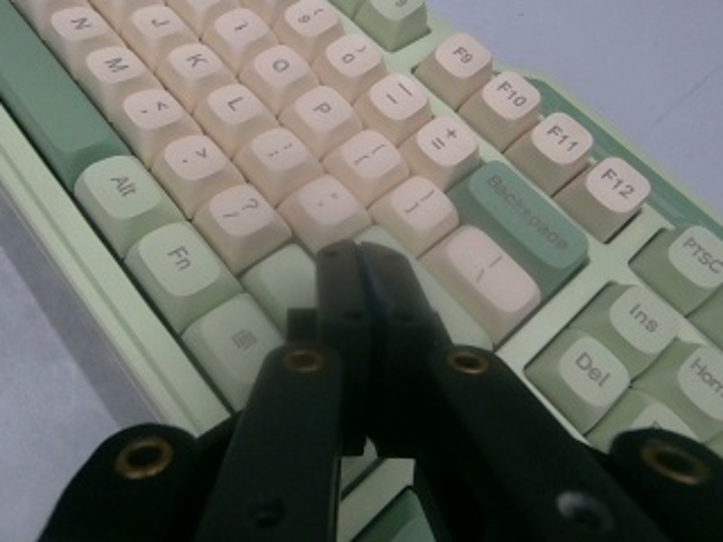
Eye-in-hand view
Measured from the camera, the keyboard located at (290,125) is 13.3 cm away.
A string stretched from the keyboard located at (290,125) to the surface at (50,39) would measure 7.2 cm.
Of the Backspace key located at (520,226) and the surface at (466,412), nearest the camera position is the surface at (466,412).
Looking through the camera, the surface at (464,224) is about 13.0 cm away.
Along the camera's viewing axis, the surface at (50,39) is 12.8 cm out.
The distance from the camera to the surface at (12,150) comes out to 11.5 cm.
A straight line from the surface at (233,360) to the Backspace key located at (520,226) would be 7.7 cm long.
